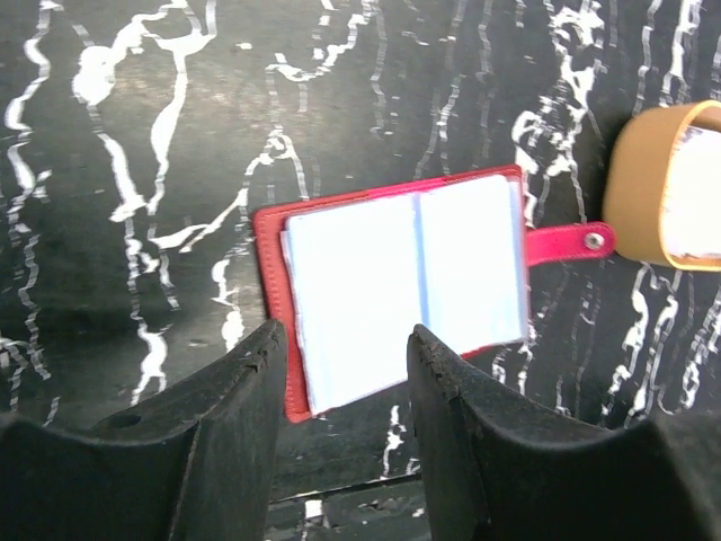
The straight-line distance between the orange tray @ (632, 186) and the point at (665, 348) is 17.6 cm.
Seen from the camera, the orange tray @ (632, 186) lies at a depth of 29.6 cm.
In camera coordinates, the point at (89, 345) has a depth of 18.6 cm.
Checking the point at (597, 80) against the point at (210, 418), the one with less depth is the point at (210, 418).
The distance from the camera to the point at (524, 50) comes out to 26.7 cm.
